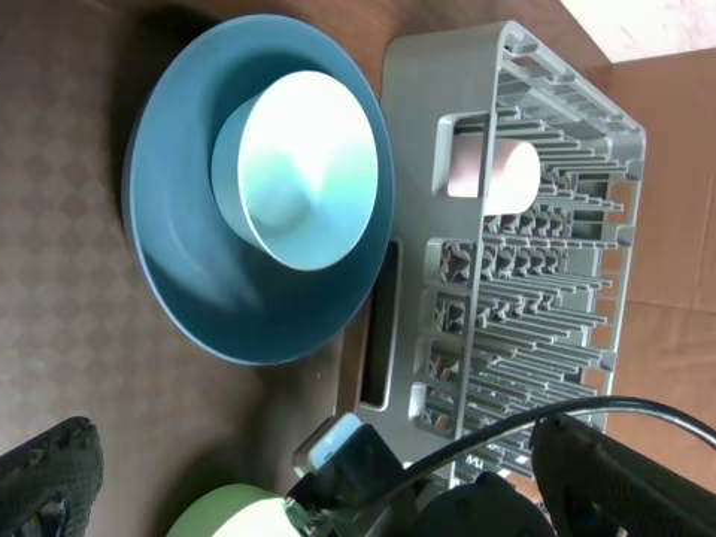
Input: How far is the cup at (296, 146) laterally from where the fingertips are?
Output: 1.2 centimeters left
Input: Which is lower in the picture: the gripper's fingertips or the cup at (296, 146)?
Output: The gripper's fingertips
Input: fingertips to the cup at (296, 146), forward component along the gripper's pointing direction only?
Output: Approx. 27.3 centimeters
